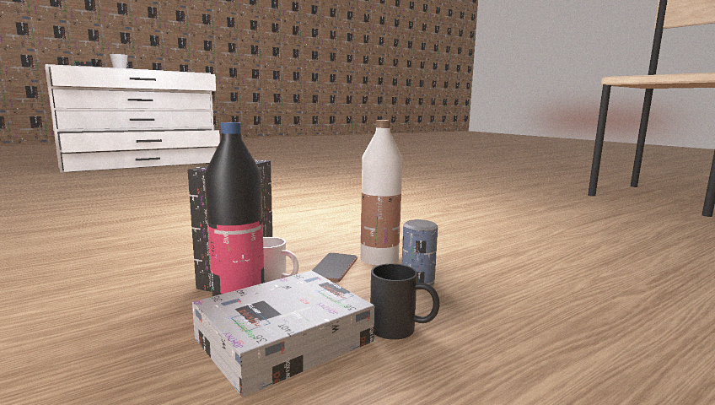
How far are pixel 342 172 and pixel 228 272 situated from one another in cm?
155.7

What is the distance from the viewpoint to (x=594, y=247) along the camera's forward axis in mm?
1091

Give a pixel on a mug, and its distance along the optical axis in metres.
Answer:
(398,300), 0.634 metres

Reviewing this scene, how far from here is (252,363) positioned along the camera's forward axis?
514 millimetres

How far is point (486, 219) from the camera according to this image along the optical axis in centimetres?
134.2

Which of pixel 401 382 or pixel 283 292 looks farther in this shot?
pixel 283 292

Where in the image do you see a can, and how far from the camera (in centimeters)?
[421,248], 80.6 centimeters

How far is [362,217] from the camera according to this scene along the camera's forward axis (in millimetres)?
948

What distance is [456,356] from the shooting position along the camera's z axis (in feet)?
1.99

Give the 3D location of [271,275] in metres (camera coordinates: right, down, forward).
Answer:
(-0.161, 0.137, 0.812)

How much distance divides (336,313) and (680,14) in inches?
77.88

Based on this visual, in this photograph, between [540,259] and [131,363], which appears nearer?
[131,363]

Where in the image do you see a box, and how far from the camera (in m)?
(281, 328), 0.557 m

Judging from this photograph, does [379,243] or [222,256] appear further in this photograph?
[379,243]

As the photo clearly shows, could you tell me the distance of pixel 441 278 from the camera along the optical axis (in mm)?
878

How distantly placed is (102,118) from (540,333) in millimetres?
2205

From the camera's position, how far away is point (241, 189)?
0.67 metres

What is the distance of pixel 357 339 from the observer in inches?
24.35

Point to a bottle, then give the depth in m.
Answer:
(381, 198), 0.912 m

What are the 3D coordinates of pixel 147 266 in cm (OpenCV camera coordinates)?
(-44.8, 13.5, 91.9)

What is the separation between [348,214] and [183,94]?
1448mm
